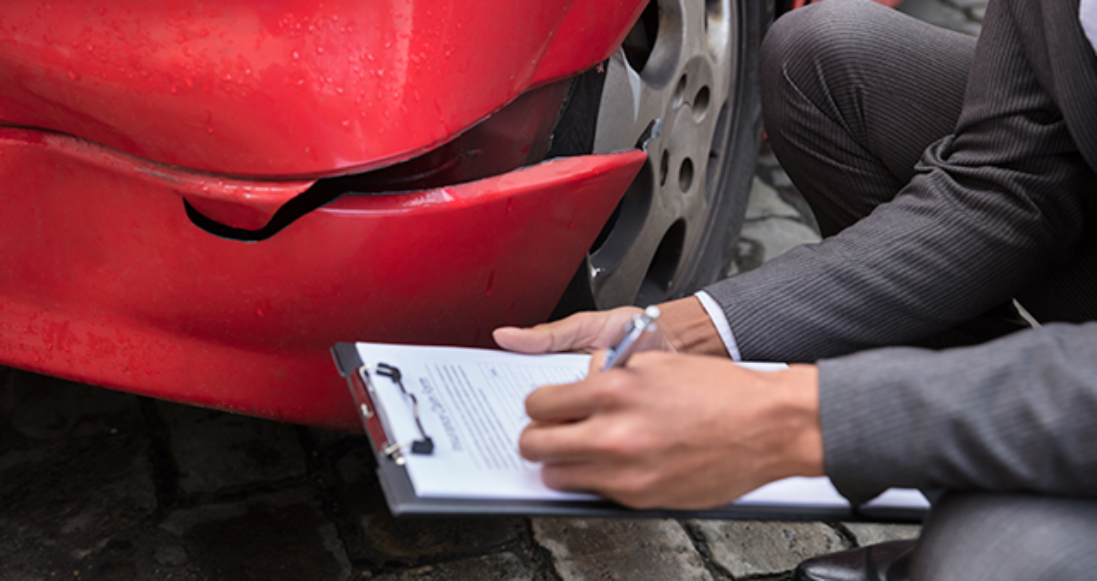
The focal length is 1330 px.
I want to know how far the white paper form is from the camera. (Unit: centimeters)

71.0 centimeters.

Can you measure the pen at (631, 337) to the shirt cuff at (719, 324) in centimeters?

26.3 centimeters.

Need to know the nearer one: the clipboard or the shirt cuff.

The clipboard.

